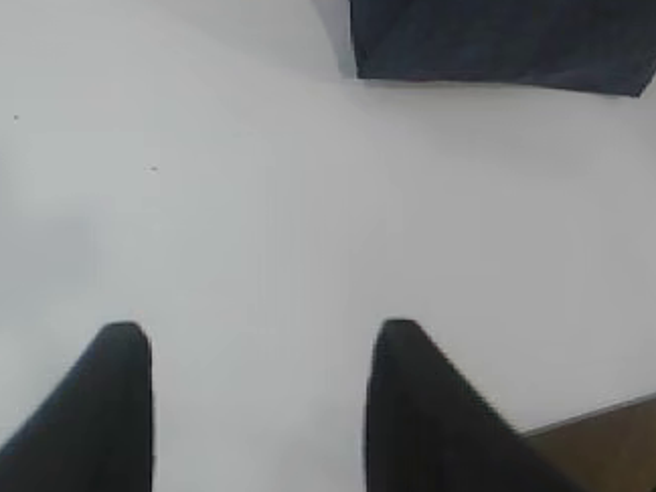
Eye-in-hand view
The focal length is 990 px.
[INFO] distance the surface at (335, 237) to the surface at (13, 324): 121 millimeters
[INFO] the surface at (420, 278) distance from viewpoint: 377 millimeters
[INFO] the surface at (138, 286) depth value: 357 millimeters
[INFO] distance from camera to the surface at (223, 150): 382 millimeters
[INFO] range to the surface at (335, 237): 377 millimeters
